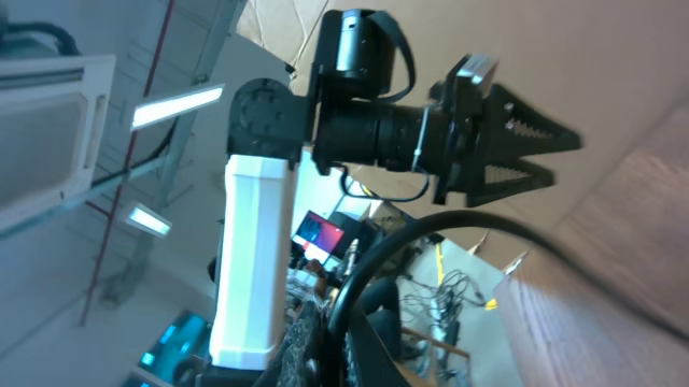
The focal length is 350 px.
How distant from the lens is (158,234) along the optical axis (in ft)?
14.71

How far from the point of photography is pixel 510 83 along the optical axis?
69.1 centimetres

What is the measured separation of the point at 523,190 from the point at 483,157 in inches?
2.81

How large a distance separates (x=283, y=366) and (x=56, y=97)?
212.7 cm

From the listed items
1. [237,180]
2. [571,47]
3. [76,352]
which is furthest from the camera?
[76,352]

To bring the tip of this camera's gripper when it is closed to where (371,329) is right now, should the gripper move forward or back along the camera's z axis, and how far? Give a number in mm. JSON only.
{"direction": "back", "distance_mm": 20}

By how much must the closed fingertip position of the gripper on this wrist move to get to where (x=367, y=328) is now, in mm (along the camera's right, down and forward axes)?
(6, -5, -19)

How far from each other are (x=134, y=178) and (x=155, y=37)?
1713 mm

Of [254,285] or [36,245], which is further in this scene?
[36,245]

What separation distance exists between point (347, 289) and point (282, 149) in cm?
21.3

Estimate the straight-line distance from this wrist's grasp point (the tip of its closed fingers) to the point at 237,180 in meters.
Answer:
0.22

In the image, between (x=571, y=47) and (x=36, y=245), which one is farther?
(x=36, y=245)

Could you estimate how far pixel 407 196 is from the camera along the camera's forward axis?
0.79 meters

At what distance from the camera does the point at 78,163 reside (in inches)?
80.56

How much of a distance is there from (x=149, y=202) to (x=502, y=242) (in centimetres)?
467.7

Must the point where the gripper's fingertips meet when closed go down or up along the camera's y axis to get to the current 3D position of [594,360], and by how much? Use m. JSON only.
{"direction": "down", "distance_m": 0.221}

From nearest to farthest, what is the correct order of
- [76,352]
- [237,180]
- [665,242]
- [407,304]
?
[237,180]
[665,242]
[407,304]
[76,352]

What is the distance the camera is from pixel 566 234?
0.72m

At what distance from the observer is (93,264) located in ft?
14.92

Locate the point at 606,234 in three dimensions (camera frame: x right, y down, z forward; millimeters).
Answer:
(479, 78, 626)

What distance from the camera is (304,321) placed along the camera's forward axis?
3.01 inches

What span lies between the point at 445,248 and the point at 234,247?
11.689 feet

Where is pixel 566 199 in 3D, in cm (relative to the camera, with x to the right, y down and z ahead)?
(48.5, 1.7, 74.7)

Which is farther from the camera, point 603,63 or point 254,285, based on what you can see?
point 603,63

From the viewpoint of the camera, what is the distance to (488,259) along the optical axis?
2.748 feet

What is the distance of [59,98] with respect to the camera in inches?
65.46

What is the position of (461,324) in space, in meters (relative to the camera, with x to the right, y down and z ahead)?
(0.888, 0.986, 2.585)
